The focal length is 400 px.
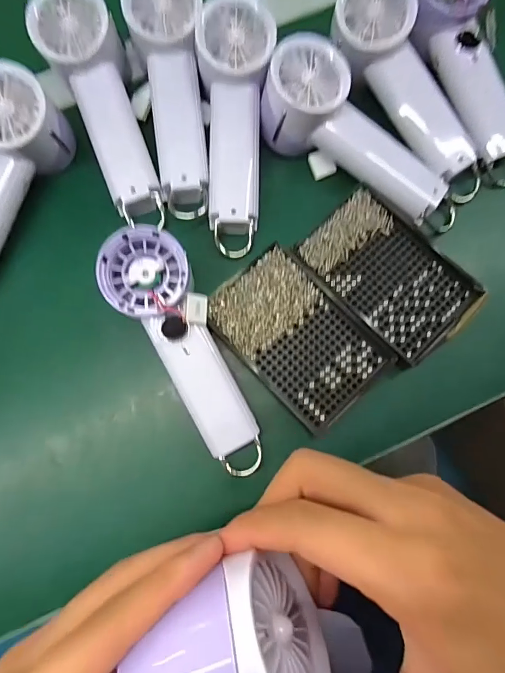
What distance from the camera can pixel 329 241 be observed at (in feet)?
1.085

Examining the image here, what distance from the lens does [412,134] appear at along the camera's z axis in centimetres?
34.4

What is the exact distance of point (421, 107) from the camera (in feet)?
1.102

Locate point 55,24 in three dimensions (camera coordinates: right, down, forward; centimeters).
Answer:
(-15.5, -24.6, 31.3)

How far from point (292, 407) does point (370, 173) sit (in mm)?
201

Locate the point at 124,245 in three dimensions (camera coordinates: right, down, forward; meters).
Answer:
(-0.093, -0.066, 0.288)

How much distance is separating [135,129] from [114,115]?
1.9 centimetres

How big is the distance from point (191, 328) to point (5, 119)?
0.707ft

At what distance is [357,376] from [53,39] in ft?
1.181

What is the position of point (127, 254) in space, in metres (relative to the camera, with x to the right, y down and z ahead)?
(-0.091, -0.060, 0.290)

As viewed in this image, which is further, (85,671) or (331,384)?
(331,384)

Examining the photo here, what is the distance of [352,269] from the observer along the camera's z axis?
33.1cm

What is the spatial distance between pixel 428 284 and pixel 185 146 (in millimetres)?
234

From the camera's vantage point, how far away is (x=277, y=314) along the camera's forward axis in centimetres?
32.2

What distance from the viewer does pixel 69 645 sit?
143 millimetres

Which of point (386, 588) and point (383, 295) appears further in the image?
point (383, 295)

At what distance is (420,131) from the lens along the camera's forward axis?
34.0cm

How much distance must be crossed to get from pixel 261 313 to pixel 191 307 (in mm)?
61

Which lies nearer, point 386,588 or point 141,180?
point 386,588

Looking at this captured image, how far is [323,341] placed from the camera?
32.3 centimetres

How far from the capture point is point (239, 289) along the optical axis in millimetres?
321
